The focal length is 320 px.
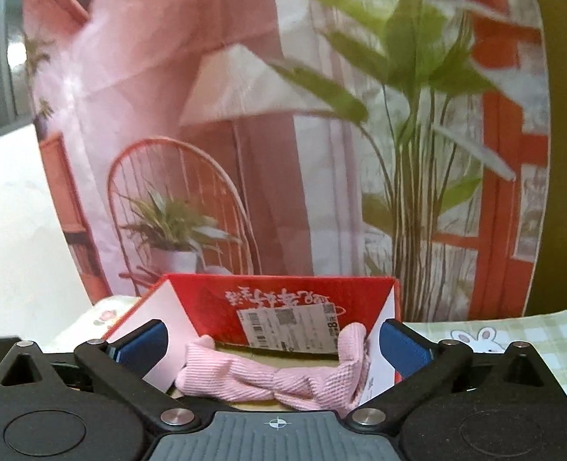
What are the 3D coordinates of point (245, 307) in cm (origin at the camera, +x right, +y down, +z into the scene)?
(-4.8, 9.8, 40.8)

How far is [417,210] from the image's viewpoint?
0.46 m

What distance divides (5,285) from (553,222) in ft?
4.93

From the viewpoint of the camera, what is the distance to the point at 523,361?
6.9cm

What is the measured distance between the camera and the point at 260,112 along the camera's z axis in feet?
1.61

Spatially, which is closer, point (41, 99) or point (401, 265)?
point (401, 265)

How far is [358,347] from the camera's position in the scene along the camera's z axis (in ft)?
1.00

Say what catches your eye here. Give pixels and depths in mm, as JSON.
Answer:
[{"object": "pink cloth", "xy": [272, 381], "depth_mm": 342}]

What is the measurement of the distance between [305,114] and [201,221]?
300 mm

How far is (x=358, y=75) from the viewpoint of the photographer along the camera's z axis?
0.41m

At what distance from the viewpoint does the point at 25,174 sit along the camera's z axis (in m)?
0.87

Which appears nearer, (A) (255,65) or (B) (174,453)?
(B) (174,453)

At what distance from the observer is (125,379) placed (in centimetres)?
6.6

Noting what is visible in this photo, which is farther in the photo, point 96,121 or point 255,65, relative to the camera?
point 96,121

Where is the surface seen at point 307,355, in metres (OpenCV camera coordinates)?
(0.033, 0.168, 0.417)

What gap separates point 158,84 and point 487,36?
558 mm

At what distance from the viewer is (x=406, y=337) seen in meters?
0.11

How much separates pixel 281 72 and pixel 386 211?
0.27 metres
